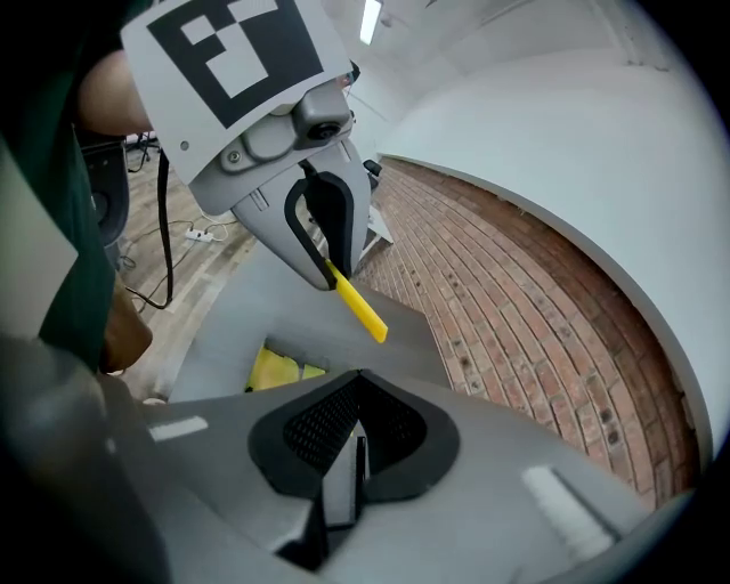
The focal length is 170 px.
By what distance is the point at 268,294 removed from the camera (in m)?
0.383

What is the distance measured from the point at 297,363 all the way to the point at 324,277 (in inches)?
10.42

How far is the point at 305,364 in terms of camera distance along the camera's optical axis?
0.331 metres

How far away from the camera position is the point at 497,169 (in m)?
0.605

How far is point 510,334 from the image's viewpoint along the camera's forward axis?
0.498 meters

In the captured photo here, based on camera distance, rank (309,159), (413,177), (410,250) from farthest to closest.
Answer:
(413,177) > (410,250) > (309,159)

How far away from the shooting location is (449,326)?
0.721 metres

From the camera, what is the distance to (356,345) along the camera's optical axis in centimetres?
46.2

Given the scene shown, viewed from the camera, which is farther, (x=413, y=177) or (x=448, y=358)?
(x=413, y=177)

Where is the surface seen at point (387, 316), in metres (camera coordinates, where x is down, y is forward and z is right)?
(0.104, 0.636, 0.084)

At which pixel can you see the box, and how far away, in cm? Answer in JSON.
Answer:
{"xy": [277, 368], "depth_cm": 29.2}

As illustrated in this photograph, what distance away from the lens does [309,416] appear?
61 mm

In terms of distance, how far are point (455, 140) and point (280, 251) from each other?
5.001 feet

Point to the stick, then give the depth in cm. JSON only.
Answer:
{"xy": [356, 302], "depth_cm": 13.8}

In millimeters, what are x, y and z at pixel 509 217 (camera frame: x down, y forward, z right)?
(-334, 632, 673)

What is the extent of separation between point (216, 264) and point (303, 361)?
122.8cm

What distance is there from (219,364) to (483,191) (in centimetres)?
129.0

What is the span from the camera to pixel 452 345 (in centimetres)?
67.6

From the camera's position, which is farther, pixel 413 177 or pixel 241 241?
pixel 413 177
